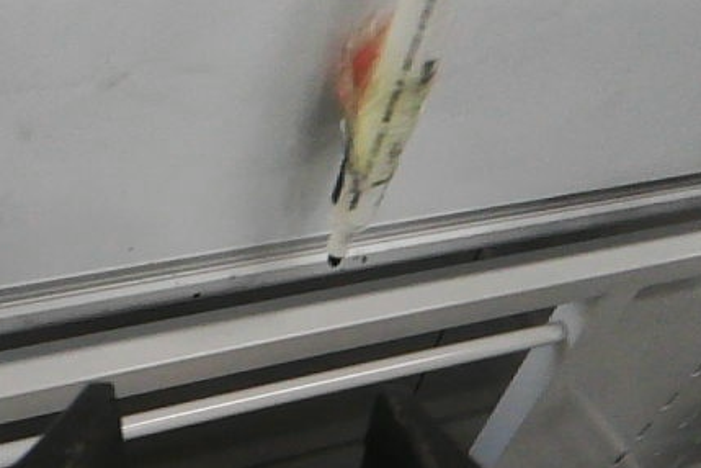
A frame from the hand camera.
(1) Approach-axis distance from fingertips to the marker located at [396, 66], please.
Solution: 109 millimetres
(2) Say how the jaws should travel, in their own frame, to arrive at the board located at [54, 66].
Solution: 48 millimetres to the left, 35 millimetres up, 109 millimetres forward
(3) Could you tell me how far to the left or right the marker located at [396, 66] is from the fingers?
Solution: 40 millimetres to the right
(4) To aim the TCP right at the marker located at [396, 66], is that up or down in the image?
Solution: Up
